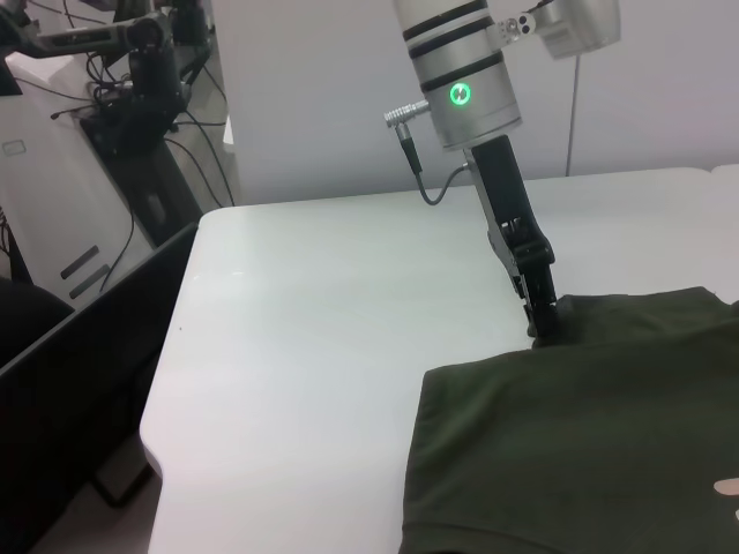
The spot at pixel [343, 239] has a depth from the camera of 71.2 centimetres.
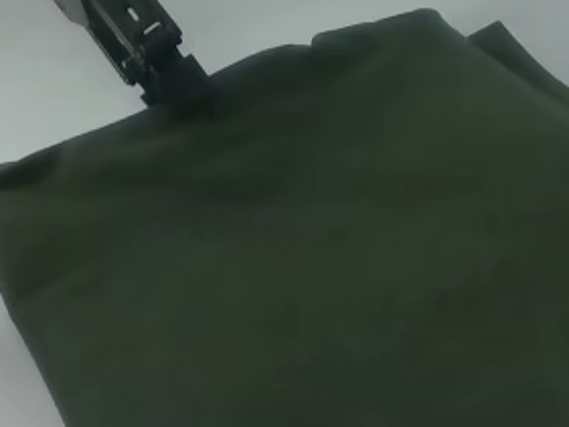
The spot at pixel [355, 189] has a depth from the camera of 47.2 centimetres.
